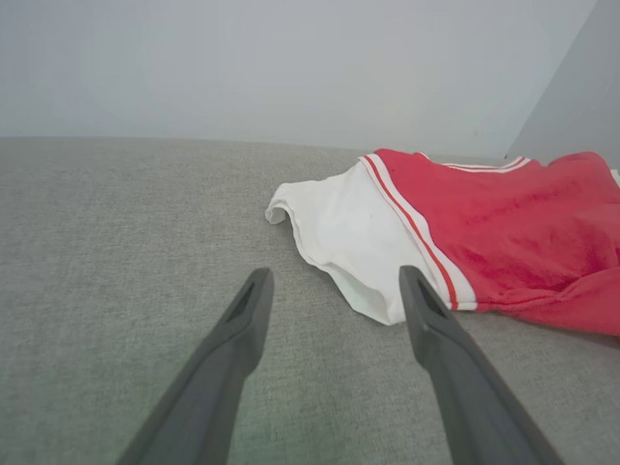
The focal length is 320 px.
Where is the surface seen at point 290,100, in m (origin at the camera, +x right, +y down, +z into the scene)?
(-0.027, -0.199, 0.491)

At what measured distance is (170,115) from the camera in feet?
1.544

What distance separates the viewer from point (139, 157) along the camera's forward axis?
0.886 ft

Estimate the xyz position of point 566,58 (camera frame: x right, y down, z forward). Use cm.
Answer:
(46.1, -31.7, 52.5)

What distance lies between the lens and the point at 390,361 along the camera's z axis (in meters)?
0.152

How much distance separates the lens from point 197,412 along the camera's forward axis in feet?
0.204

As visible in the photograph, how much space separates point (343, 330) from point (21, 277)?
167mm

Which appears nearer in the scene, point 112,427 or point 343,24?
point 112,427

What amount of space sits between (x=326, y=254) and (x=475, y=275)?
0.297 ft

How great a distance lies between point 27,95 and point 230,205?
385 millimetres

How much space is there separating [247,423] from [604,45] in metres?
0.728

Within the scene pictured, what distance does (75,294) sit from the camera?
16.5 centimetres

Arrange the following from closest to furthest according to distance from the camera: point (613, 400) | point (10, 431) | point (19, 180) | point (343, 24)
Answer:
1. point (10, 431)
2. point (613, 400)
3. point (19, 180)
4. point (343, 24)

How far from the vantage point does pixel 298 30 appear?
43.3cm

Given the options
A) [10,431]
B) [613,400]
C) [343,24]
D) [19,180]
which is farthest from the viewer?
[343,24]

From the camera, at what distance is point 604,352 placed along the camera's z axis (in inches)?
6.68

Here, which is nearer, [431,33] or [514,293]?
[514,293]

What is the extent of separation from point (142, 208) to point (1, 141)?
16.6cm

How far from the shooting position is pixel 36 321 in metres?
0.152

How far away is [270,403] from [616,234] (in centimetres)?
25.0

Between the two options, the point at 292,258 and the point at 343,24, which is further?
the point at 343,24

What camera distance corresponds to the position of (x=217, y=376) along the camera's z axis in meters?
0.069

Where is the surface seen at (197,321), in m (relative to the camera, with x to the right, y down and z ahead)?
(-0.055, 0.044, 0.159)
